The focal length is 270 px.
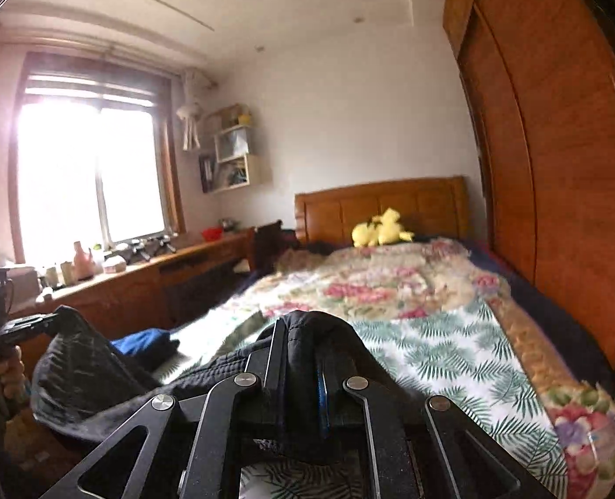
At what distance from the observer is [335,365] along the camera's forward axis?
0.09 m

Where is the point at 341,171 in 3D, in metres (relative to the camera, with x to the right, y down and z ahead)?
(0.291, -0.665, 2.225)

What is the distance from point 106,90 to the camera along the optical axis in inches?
56.39

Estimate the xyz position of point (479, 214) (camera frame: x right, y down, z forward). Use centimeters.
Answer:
(140.6, -29.0, 187.0)

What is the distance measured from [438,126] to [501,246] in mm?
1117

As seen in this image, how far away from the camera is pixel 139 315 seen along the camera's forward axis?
1.30 m

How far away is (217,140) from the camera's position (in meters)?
2.34

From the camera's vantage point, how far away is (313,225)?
228.9 centimetres

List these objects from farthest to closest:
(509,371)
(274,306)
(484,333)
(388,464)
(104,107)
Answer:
(104,107) > (274,306) > (484,333) > (509,371) > (388,464)

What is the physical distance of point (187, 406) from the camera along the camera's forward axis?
6.7 cm

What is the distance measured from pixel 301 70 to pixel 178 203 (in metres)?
1.67

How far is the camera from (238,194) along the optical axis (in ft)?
8.55

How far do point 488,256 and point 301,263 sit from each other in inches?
49.15

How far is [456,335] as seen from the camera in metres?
0.67

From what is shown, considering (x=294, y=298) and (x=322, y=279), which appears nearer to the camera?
(x=294, y=298)

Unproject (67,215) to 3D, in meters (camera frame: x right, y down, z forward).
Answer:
(-1.606, -0.247, 1.266)

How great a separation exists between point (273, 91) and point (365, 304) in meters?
2.18

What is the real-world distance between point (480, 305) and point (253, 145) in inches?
89.45

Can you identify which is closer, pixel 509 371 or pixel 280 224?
pixel 509 371

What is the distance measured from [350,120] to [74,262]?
229.1 centimetres

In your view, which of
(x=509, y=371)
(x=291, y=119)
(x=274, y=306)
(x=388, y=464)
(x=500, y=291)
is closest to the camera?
(x=388, y=464)

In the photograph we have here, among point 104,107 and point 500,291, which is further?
point 104,107

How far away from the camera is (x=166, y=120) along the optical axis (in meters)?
2.00
